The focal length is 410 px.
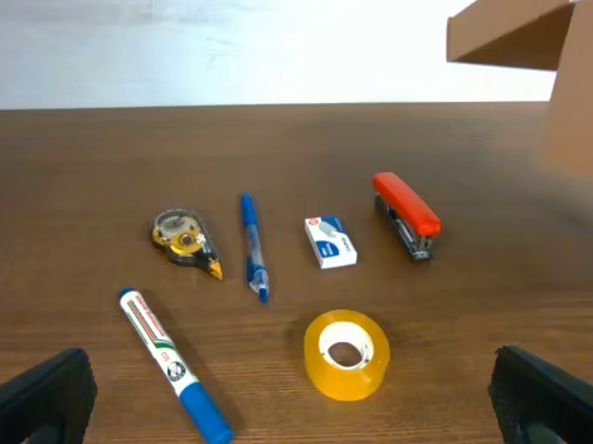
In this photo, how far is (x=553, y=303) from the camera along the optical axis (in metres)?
0.31

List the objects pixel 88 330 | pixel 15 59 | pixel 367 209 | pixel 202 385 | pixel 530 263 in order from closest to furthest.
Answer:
pixel 202 385, pixel 88 330, pixel 530 263, pixel 367 209, pixel 15 59

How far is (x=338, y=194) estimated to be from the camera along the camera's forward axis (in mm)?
426

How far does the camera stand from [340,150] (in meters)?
0.50

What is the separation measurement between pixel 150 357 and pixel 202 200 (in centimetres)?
18.2

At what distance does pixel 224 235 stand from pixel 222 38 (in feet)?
1.02

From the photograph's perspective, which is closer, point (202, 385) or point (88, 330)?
point (202, 385)

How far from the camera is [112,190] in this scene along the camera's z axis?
1.412ft

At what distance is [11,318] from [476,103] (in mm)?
628

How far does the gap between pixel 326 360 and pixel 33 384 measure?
198mm

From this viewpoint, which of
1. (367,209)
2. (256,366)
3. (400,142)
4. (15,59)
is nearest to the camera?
(256,366)

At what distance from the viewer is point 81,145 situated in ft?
1.66

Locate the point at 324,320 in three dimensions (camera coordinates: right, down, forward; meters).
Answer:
(0.019, 0.066, 0.277)

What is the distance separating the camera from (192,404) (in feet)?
0.77

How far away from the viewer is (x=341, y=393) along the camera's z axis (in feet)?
0.82

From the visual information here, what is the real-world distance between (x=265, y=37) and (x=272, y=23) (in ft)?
0.07

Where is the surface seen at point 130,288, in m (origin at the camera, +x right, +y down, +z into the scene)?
(-0.124, 0.050, 0.304)

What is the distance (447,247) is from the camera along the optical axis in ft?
1.19

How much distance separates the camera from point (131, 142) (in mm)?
513

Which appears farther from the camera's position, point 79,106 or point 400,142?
point 79,106

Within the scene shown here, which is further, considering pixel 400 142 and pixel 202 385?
pixel 400 142

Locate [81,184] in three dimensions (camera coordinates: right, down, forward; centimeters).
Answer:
(-23.2, -4.1, 43.9)

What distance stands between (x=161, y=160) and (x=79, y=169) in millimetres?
90
